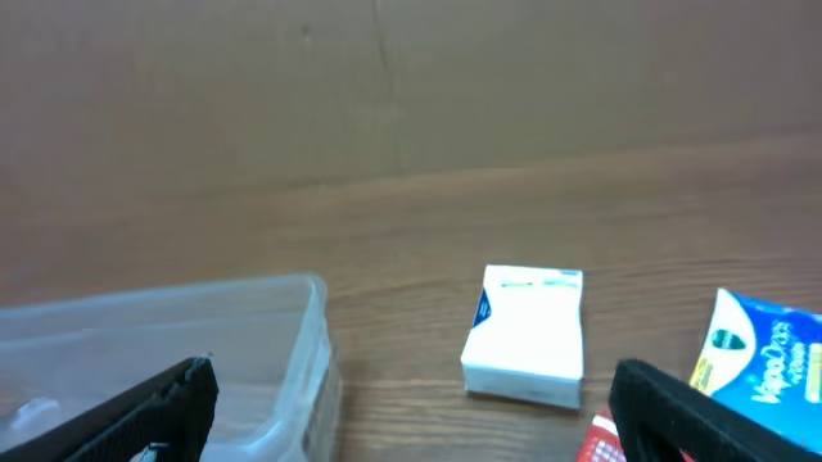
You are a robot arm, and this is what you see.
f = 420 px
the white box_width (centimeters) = 7.8
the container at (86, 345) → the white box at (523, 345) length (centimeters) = 36.8
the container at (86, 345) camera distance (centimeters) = 36.0
